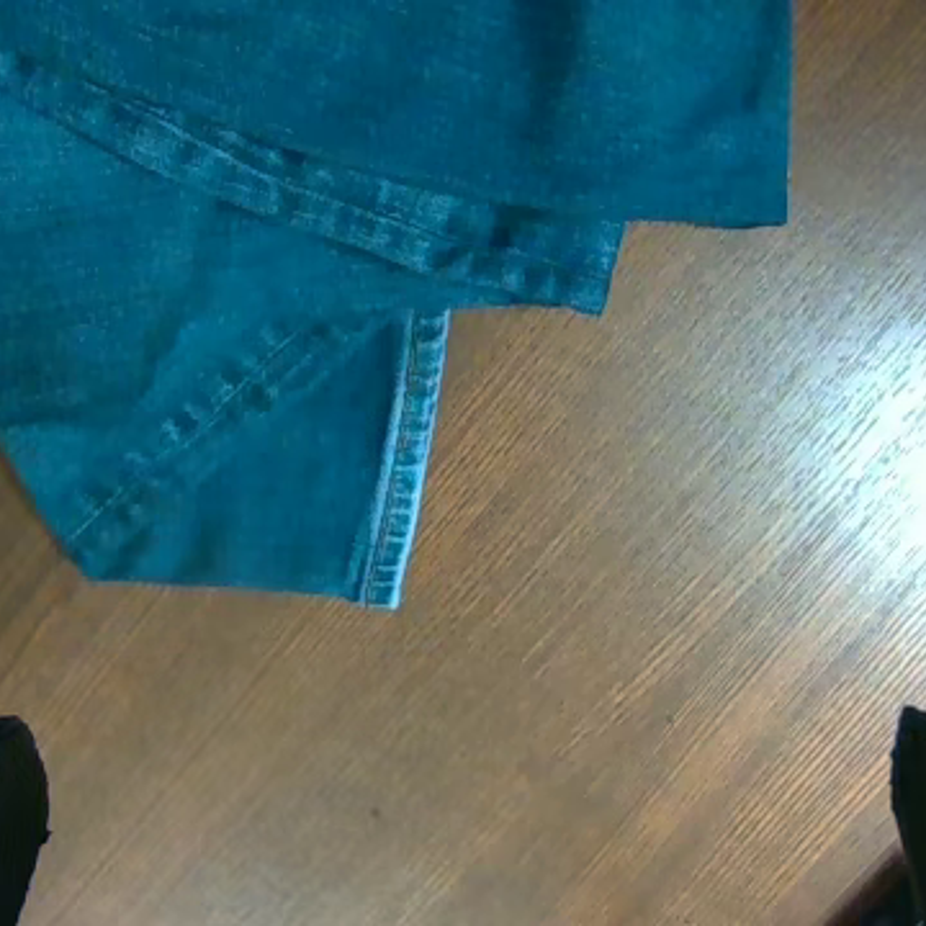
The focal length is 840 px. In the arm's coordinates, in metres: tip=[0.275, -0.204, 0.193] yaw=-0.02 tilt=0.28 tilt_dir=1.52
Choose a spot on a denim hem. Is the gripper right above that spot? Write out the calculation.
Denim hem: at (399, 500)
Going straight down, the gripper lands at: (437, 474)
Gap right in the picture ≈ -0.013 m
Gap up in the picture ≈ -0.007 m
Picture right, in the arm's axes = (cos(yaw), sin(yaw)) = (cos(-0.02), sin(-0.02)) = (1.000, -0.020)
Picture up, in the arm's axes = (-sin(yaw), cos(yaw)) = (0.020, 1.000)
Move = gap right · picture right + gap up · picture up = -0.013 · (1.000, -0.020) + (-0.007) · (0.020, 1.000) = (-0.013, -0.007) m
Goal = tip + move = (0.275, -0.204) + (-0.013, -0.007) = (0.262, -0.211) m
Length of the move = √((-0.013)² + (-0.007)²) = 0.015 m
Lined up (within 0.02 m)? 0.015 < 0.02, so yes
